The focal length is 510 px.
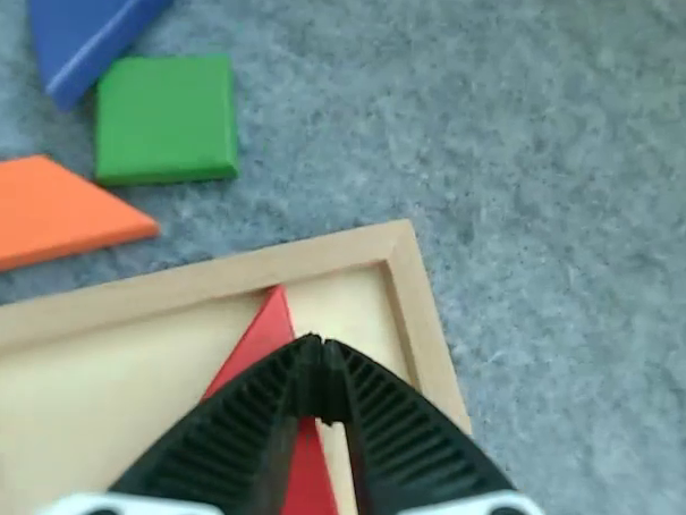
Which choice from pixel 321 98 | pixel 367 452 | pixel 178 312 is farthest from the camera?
pixel 321 98

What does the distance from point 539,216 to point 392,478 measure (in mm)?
101

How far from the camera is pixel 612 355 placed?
0.477 feet

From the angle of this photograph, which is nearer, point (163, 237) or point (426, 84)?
point (163, 237)

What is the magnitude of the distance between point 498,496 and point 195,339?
0.273 feet

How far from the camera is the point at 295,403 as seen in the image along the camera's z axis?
4.26 inches

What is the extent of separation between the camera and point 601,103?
0.166 m

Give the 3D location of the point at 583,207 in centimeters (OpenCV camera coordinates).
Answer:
(7.4, -1.6, 15.6)

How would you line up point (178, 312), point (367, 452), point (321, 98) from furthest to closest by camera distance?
point (321, 98) → point (178, 312) → point (367, 452)

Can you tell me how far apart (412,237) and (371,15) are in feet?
0.255

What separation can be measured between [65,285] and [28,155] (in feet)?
0.124

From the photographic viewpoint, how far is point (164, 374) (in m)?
0.129

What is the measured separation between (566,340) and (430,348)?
43 mm

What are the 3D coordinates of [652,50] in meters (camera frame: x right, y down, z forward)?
(0.108, -0.072, 0.175)

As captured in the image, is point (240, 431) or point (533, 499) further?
point (533, 499)

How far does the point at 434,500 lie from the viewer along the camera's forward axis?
0.077m

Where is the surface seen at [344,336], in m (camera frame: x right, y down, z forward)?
(0.000, 0.021, 0.136)

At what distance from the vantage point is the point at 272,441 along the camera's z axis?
0.301 feet

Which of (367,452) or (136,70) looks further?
(136,70)

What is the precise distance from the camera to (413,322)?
0.133 meters

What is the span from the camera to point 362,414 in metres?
0.096

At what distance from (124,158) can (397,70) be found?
8.5 cm

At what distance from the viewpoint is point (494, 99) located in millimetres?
162
